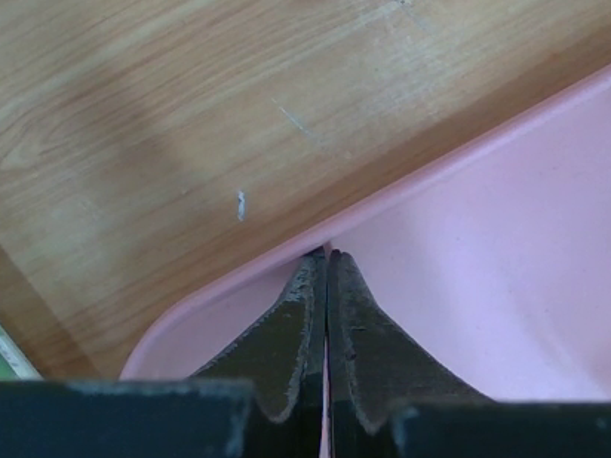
What is the depth value of point <226, 159>?
A: 30 centimeters B: 15 centimeters
B: 15 centimeters
Report the depth value at point <134, 297>.
A: 15 centimeters B: 8 centimeters C: 29 centimeters
A: 15 centimeters
In this picture, how far from the camera is point <88, 282>?
A: 7 centimeters B: 15 centimeters
B: 15 centimeters
Which object, point <337, 11> or point <377, 329>, has more distance to the camera?
A: point <377, 329> B: point <337, 11>
B: point <337, 11>
Let me know the depth of point <43, 15>.
A: 7 centimeters B: 13 centimeters C: 4 centimeters
B: 13 centimeters
How far is point <159, 111> from where the picture was taken?
A: 25 centimeters B: 14 centimeters
B: 14 centimeters
